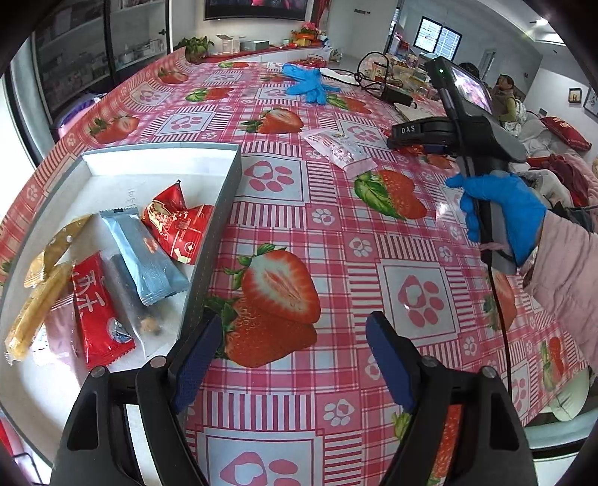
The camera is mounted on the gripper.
Question: Straight-line distance, the surface at x=216, y=412 to the surface at x=111, y=222?
Answer: 15 centimetres.

Question: From the camera, how far is the surface at x=438, y=108?
Answer: 47 centimetres.

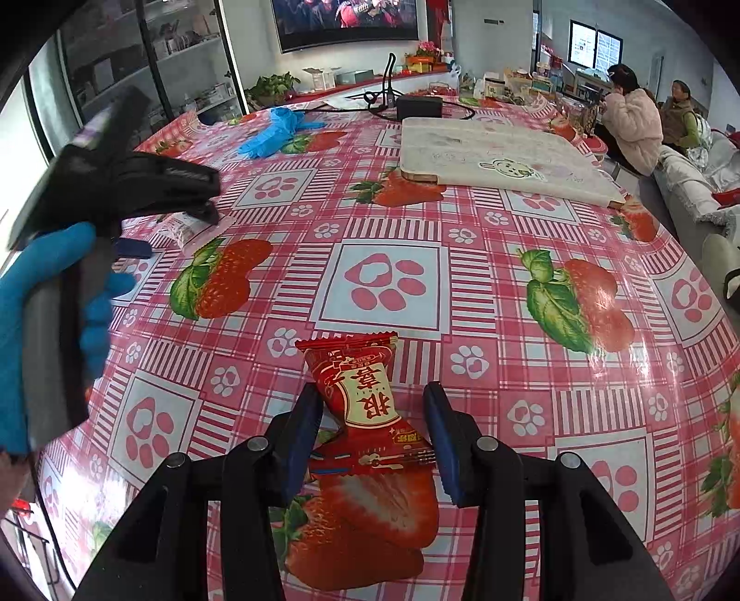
Question: Straight-line distance, the surface at x=379, y=303 to the surface at x=439, y=241?
Answer: 6 centimetres.

Question: From the camera, how far is the surface at x=506, y=363?
Answer: 13 centimetres.

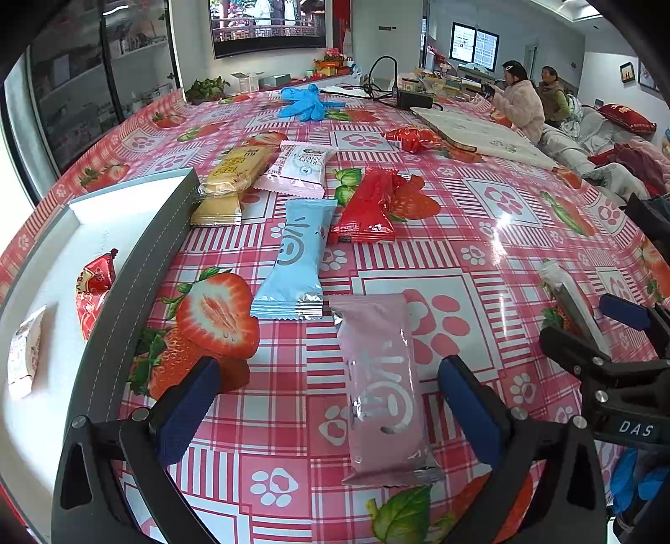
Question: Straight-line distance, the surface at x=358, y=111 to the surface at x=313, y=396?
Answer: 43 centimetres.

Question: From the camera, how far is the surface at x=256, y=287?
Answer: 14 centimetres.

